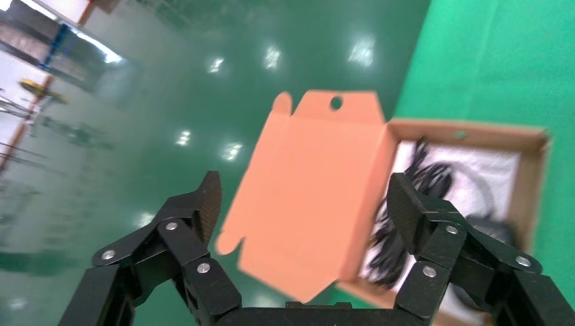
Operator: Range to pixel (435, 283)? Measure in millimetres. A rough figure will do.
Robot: 83
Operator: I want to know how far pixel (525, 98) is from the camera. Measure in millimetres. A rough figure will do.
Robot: 356
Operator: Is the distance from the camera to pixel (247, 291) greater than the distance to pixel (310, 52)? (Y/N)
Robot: N
